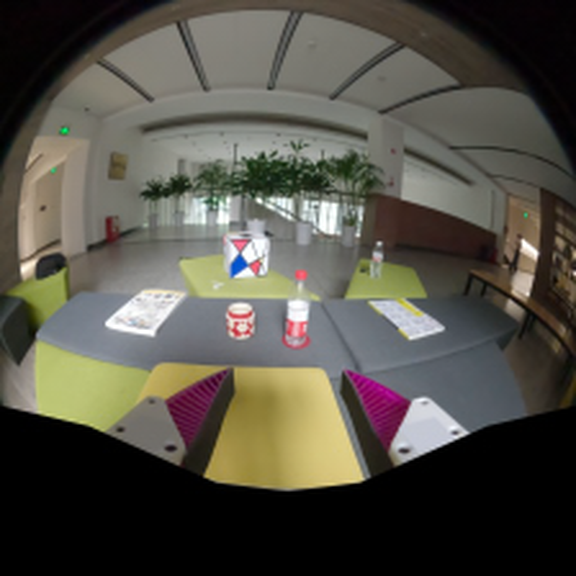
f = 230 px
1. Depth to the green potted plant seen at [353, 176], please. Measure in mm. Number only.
3715
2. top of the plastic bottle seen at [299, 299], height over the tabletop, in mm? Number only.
226
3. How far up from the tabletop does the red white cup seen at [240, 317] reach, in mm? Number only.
89
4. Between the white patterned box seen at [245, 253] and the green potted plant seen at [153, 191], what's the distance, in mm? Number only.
5868
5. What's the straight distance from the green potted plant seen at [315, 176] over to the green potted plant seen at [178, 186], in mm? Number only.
3898
